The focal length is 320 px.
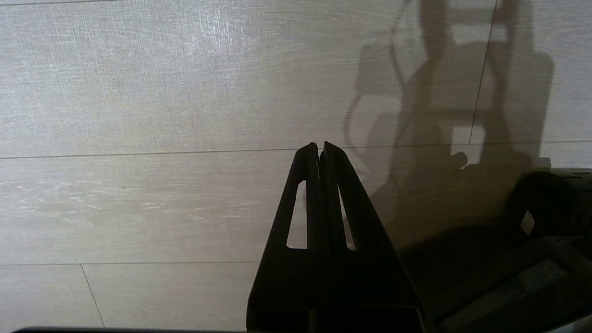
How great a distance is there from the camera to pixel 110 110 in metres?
0.44

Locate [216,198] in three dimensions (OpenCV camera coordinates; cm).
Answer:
(-11.9, 4.7, 48.9)

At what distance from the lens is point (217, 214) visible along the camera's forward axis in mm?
500

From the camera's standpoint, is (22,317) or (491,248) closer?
(491,248)

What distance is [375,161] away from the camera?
1.510ft

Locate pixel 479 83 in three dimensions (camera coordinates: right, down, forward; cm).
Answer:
(23.3, -10.5, 41.4)

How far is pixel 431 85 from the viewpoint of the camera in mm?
417

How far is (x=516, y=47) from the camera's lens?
396mm

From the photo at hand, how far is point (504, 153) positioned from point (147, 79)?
49.1 centimetres

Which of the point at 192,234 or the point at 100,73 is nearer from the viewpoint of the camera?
the point at 100,73

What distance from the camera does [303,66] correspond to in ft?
1.34

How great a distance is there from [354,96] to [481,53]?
160 millimetres

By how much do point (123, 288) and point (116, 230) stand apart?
128mm

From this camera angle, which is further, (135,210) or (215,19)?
(135,210)

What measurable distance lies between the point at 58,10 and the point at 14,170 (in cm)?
25.4

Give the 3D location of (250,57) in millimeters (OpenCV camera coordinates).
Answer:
(-56, -136, 406)

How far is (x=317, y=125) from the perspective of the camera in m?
0.44

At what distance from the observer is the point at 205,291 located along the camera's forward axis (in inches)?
22.41

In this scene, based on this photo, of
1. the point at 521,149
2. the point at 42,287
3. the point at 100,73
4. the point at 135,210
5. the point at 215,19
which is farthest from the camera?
the point at 42,287

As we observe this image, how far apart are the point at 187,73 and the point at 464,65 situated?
1.142 feet

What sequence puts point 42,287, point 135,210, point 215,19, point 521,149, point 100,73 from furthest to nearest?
point 42,287
point 135,210
point 521,149
point 100,73
point 215,19

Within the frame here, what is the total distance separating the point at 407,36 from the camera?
0.39 metres

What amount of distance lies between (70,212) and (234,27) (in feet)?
1.28
